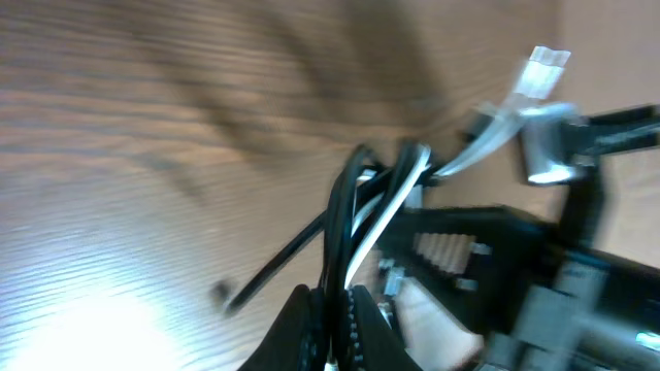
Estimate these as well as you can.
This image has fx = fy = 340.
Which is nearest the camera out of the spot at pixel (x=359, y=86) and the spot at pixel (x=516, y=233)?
spot at pixel (x=516, y=233)

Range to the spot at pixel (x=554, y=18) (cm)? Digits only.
70.8

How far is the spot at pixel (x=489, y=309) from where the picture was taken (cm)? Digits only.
16.7

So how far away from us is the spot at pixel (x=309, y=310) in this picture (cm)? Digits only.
7.9

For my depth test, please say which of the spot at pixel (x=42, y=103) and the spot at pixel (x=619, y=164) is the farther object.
spot at pixel (x=619, y=164)

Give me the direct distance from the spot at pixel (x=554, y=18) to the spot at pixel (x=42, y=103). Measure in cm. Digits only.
88.1

